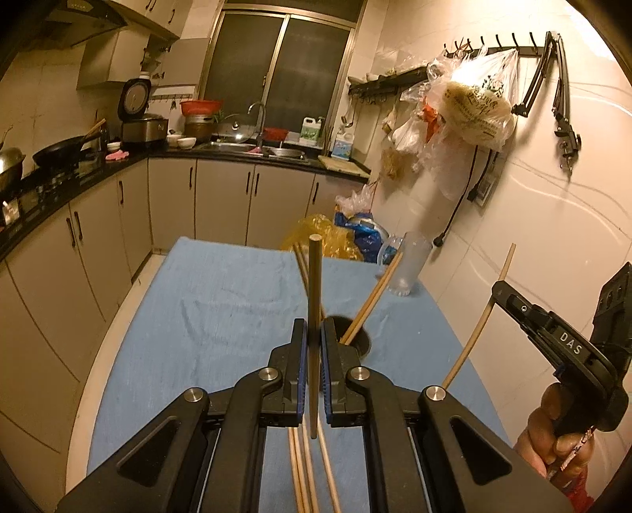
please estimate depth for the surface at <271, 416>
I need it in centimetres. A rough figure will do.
7 cm

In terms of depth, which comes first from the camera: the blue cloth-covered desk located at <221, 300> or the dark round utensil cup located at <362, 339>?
The dark round utensil cup

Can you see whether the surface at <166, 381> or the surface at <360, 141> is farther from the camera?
The surface at <360, 141>

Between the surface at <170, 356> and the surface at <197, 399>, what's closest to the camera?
The surface at <197, 399>

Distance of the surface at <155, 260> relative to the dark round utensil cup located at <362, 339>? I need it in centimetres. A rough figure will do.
170 cm

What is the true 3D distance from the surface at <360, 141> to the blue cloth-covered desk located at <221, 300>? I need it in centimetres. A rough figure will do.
155 cm

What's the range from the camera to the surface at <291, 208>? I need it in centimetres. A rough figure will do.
151 cm

